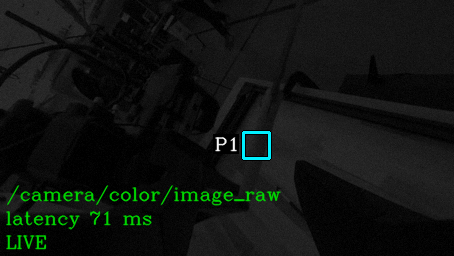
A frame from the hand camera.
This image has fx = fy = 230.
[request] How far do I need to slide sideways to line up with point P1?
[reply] right: 0.6 centimetres
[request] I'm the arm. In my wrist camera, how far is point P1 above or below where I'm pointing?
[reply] up: 0.3 centimetres
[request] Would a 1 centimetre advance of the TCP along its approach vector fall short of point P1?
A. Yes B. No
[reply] A
